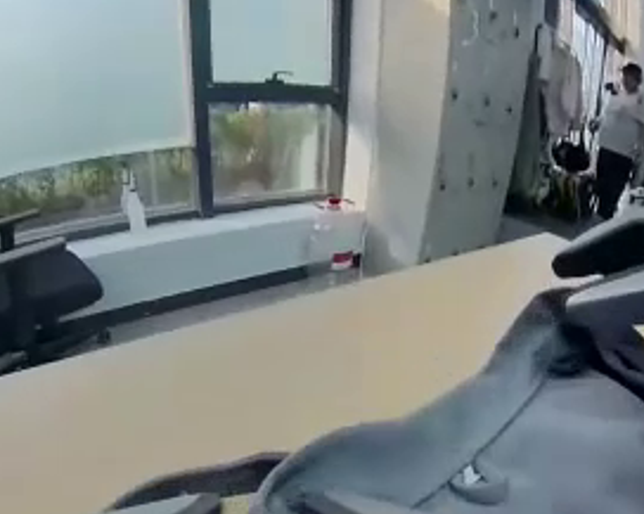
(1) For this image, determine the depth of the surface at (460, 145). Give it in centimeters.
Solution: 183.3
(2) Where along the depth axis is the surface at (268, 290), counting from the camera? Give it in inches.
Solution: 77.2
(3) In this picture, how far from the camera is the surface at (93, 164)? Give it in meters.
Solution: 1.509
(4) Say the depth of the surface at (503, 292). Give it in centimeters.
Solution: 41.6
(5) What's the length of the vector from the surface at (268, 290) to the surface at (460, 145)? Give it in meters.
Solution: 1.265
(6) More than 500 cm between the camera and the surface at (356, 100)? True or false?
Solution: false
